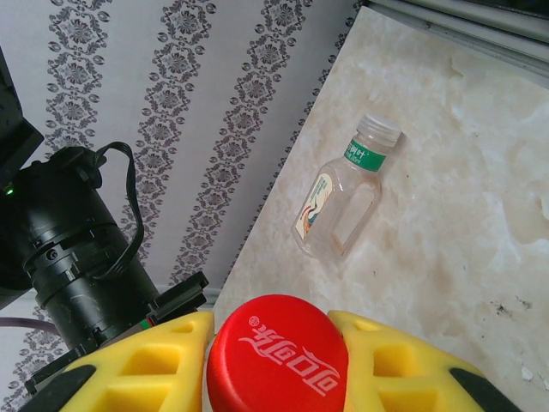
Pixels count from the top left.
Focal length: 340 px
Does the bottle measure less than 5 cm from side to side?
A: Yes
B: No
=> B
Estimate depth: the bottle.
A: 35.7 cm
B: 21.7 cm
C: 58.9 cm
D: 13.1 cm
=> A
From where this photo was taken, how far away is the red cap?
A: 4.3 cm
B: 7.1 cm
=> B
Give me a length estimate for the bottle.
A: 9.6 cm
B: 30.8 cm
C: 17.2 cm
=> C
